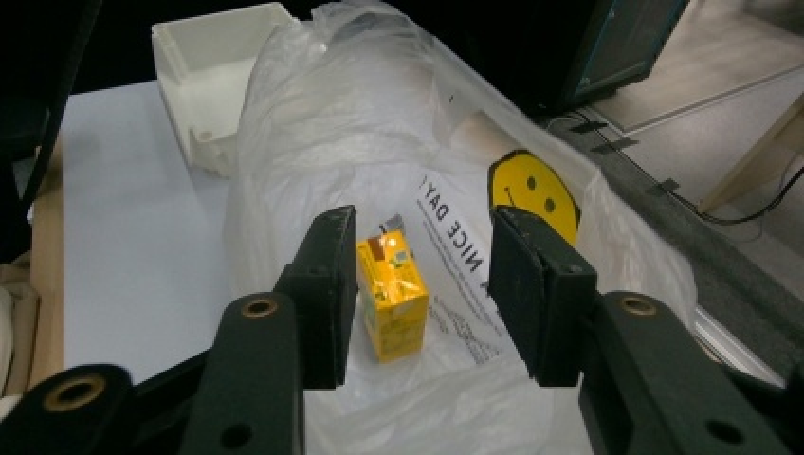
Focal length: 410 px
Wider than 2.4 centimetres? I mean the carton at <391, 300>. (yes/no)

Yes.

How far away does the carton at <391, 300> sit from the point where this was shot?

Its depth is about 29.6 centimetres.

